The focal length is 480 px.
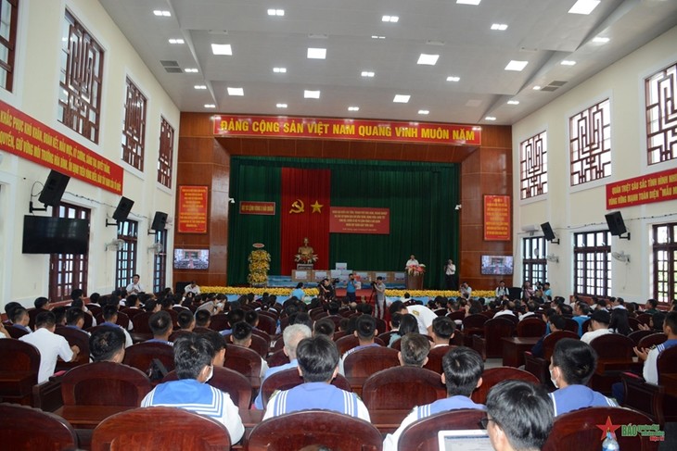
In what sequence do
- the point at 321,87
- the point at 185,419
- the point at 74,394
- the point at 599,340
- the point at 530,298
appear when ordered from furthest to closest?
the point at 321,87
the point at 530,298
the point at 599,340
the point at 74,394
the point at 185,419

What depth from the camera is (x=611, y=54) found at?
36.8 feet

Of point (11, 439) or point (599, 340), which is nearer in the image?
point (11, 439)

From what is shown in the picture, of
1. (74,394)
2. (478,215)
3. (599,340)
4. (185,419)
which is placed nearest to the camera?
(185,419)

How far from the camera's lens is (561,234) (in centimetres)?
1396

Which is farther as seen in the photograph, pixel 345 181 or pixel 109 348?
pixel 345 181

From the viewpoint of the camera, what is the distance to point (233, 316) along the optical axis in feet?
17.1

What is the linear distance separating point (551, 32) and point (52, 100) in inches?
388

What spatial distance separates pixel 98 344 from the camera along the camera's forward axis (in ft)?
9.46

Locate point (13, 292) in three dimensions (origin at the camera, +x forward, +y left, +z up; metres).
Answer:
(6.94, 4.68, -0.96)

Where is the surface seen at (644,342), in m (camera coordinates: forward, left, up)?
(4.79, -3.04, -1.16)

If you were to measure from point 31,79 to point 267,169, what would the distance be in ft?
42.7

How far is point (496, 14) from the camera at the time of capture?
9734mm

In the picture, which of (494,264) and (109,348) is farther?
(494,264)

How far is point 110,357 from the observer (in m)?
2.93

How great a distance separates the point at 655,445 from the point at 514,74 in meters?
12.6

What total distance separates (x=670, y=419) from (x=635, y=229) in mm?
7883

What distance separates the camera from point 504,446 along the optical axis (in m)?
1.43

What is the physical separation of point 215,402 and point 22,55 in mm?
7138

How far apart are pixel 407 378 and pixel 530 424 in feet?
4.33

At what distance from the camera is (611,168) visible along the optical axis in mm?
11727

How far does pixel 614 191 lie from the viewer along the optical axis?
11.6 metres

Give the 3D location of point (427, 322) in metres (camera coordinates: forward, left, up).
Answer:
(6.45, -1.18, -1.30)
